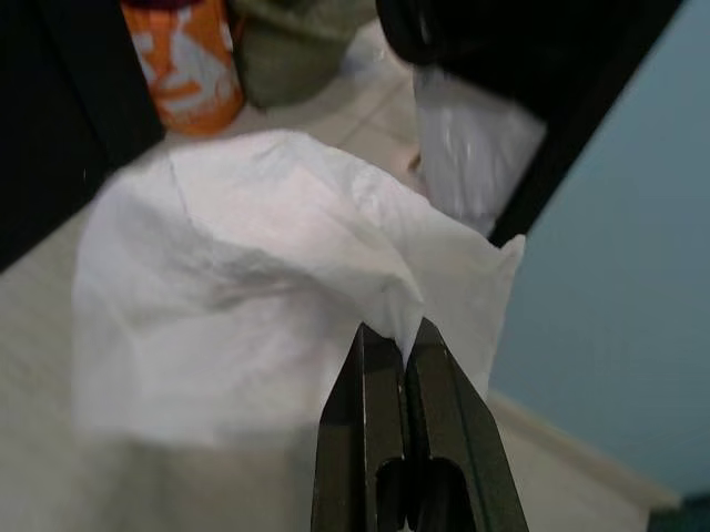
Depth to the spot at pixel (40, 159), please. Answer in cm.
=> Roughly 84.0 cm
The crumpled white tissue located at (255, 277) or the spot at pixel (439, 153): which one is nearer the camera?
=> The crumpled white tissue located at (255, 277)
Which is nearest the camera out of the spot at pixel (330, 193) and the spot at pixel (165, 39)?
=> The spot at pixel (330, 193)
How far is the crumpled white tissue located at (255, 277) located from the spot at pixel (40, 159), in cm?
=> Roughly 93.5 cm
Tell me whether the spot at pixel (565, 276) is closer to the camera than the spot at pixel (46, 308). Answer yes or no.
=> Yes
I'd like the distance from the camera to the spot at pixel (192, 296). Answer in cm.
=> Roughly 12.7 cm
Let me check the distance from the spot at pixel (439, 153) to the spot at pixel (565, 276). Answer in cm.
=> Roughly 35.2 cm
